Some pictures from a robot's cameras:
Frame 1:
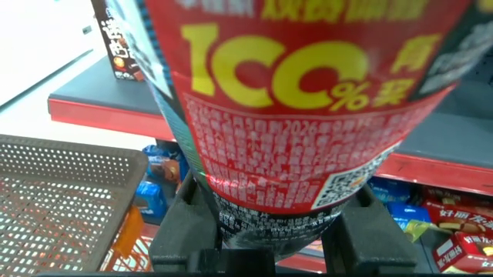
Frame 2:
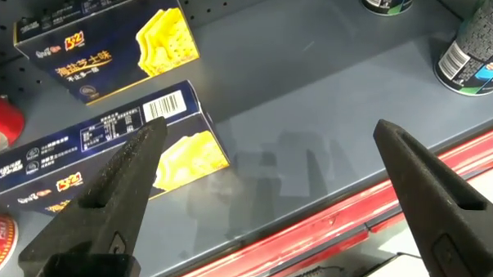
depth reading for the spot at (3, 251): 26.2 centimeters.
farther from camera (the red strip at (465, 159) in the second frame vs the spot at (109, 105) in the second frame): The spot at (109, 105) in the second frame.
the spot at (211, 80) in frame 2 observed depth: 34.1 centimeters.
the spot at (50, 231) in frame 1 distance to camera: 39.3 centimeters.
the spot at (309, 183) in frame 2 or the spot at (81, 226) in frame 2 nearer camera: The spot at (81, 226) in frame 2.
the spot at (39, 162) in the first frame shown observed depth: 43.4 centimeters.
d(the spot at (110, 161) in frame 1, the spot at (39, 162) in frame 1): 13.3 centimeters.
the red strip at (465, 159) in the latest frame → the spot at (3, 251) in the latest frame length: 46.0 centimeters.
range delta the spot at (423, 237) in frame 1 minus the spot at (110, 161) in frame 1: 29.0 centimeters.
